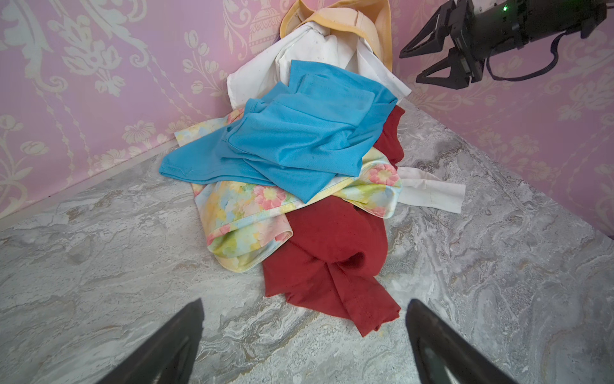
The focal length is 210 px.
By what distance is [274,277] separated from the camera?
11.11 inches

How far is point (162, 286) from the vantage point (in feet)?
0.930

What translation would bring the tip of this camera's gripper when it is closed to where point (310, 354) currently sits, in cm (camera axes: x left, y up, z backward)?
(-0.8, -14.1, -17.2)

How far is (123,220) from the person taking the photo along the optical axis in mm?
320

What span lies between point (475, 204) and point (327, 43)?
395 millimetres

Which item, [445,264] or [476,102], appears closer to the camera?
[445,264]

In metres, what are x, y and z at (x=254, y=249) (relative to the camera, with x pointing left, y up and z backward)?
(0.066, -0.074, -0.282)

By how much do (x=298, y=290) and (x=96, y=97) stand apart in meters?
0.378

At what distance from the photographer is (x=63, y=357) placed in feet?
0.781

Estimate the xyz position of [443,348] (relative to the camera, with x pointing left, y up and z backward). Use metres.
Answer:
(-0.046, -0.050, -0.072)

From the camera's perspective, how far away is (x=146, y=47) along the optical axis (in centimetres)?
30.8

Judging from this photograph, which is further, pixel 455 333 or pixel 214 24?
pixel 214 24

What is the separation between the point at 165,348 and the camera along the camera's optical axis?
2.69 inches

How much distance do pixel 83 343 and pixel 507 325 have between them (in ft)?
1.805

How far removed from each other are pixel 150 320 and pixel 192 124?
0.327 metres

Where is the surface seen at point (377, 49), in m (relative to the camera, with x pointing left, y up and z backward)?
(-0.137, 0.245, -0.406)

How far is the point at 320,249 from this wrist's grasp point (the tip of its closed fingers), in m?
0.185

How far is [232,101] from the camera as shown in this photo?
40.2 centimetres

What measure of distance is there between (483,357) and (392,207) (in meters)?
0.263

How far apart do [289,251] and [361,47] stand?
1.118ft

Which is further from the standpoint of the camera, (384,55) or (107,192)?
(384,55)

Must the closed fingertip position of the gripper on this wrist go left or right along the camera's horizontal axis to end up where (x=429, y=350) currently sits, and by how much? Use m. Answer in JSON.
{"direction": "right", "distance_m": 0.048}

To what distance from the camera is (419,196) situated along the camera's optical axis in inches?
15.43

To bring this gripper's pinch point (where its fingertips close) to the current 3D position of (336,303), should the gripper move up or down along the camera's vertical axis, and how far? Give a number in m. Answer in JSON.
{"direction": "down", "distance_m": 0.094}

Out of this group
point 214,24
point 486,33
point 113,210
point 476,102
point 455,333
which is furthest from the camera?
point 476,102

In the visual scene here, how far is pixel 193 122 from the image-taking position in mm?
437

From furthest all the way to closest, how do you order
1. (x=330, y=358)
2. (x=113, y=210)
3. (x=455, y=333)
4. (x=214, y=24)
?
(x=214, y=24) > (x=113, y=210) > (x=330, y=358) > (x=455, y=333)
